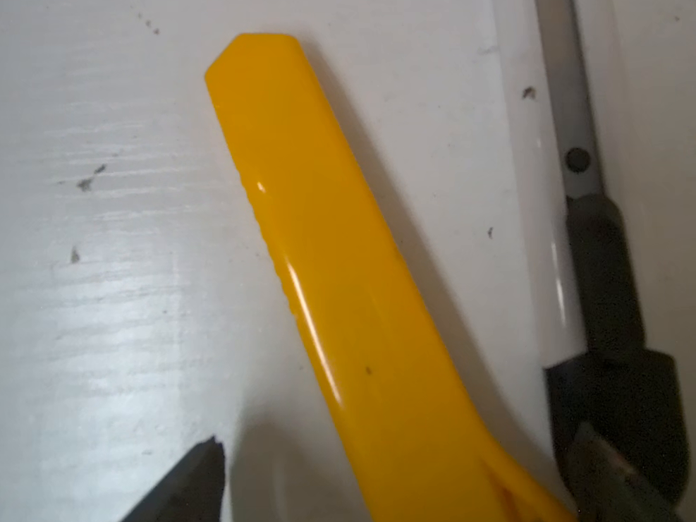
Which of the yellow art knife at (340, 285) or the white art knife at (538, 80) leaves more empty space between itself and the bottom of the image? The white art knife.
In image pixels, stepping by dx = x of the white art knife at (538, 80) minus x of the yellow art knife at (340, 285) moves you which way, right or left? Right.
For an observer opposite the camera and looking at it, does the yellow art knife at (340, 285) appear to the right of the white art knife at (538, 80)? Yes.
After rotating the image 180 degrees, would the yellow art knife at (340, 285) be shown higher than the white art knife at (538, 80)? Yes.
